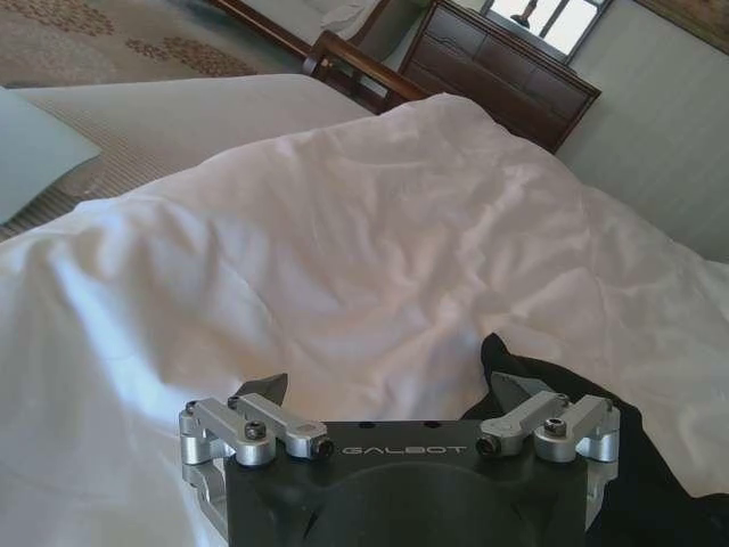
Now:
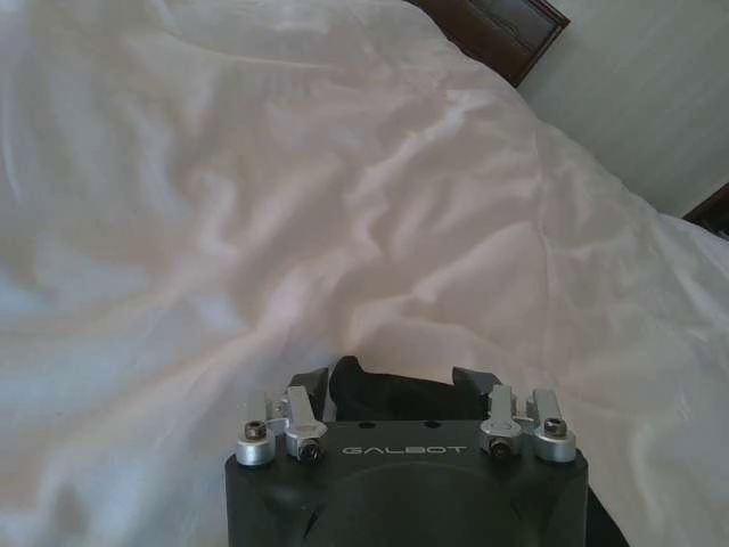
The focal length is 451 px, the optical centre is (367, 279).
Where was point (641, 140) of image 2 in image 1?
[684, 193]
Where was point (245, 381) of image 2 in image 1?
[440, 349]
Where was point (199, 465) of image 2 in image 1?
[431, 384]
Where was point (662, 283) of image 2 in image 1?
[706, 316]
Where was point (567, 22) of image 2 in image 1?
[599, 93]
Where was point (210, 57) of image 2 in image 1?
[366, 168]
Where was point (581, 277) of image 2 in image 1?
[631, 308]
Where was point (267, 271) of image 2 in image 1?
[432, 296]
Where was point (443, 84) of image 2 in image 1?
[501, 163]
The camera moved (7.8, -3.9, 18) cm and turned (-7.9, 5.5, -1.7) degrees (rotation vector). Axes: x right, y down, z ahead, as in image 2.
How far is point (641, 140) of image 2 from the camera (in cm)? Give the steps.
Same point in image 1: (684, 193)
Lens distortion: small
With the camera's turn undone = (684, 193) rotated by (7.9, -5.5, 1.7) degrees = (636, 143)
Shift in x = 636 - 641 = -5 px, too small to triangulate
Depth: about 290.7 cm
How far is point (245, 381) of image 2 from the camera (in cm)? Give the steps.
Same point in image 1: (440, 349)
Lens distortion: small
With the camera's turn undone = (440, 349) rotated by (7.9, -5.5, 1.7) degrees = (394, 287)
Shift in x = 394 - 245 = 149 px
Pixels from centre = 394 - 367 = 27 px
Depth = (focal length * move right - pixels from centre * move ahead) / shift = (451 * 7.8 - 27 * 18) / 149 = (3517.8 - 486) / 149 = 3031.8 / 149 = 20.3 cm
